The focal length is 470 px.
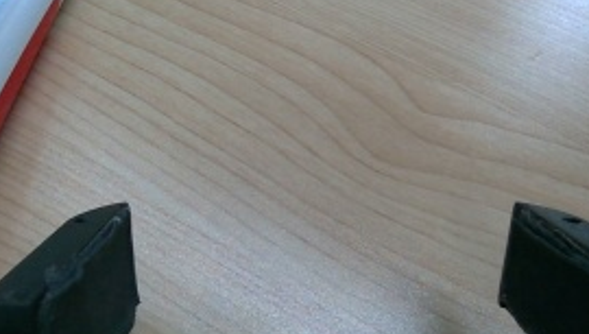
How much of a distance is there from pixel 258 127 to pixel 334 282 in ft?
0.18

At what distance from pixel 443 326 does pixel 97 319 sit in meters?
0.08

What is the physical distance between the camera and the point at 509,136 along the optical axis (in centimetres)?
15.1

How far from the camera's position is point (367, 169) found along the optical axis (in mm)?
141

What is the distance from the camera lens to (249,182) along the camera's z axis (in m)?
0.14

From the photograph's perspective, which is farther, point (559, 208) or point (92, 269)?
point (559, 208)

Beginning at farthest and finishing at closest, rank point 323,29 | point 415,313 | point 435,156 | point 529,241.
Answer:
point 323,29 > point 435,156 > point 415,313 > point 529,241

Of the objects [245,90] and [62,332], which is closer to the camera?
[62,332]

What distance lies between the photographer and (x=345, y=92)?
0.16 m

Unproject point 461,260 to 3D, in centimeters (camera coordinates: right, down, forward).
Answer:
(4.4, 2.5, 12.6)

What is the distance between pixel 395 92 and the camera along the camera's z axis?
0.16m

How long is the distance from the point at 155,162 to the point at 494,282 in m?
0.10

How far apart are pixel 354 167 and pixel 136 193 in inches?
2.51

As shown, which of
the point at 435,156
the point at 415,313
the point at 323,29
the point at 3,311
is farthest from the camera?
the point at 323,29

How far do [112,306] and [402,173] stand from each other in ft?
0.30

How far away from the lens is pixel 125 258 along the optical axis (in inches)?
3.41

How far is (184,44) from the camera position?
0.17 meters

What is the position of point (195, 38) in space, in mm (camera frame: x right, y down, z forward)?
(-35, -45, 170)

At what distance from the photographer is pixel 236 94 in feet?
0.51

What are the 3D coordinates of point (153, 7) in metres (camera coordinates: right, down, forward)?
(-0.052, -0.059, 0.178)

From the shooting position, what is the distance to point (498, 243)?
0.425ft

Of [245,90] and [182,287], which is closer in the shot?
[182,287]
